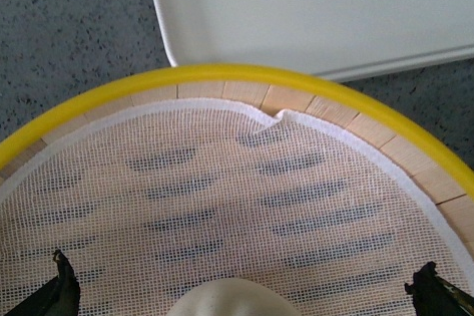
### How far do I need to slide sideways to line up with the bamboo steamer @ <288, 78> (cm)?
right by 2.0 centimeters

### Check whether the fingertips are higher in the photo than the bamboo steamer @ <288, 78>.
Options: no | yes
no

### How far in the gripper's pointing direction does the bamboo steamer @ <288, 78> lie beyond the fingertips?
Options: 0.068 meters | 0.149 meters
0.068 meters

